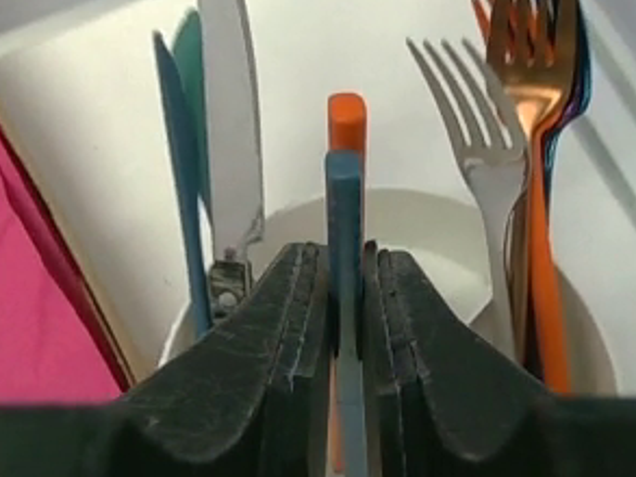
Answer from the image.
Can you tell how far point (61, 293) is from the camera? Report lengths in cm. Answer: approximately 33.7 centimeters
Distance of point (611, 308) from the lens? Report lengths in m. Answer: approximately 0.379 meters
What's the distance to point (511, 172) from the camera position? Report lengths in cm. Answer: approximately 26.5 centimeters
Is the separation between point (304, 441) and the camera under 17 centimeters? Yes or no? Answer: yes
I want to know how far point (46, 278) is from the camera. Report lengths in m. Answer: approximately 0.340 meters
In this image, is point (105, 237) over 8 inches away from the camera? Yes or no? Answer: yes
